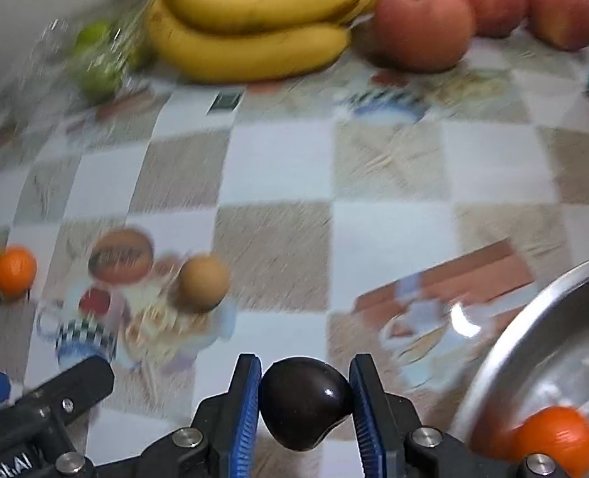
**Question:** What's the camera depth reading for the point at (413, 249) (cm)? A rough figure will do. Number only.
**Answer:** 19

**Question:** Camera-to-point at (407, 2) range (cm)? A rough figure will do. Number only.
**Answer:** 21

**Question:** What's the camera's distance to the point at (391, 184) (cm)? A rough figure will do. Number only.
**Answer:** 21

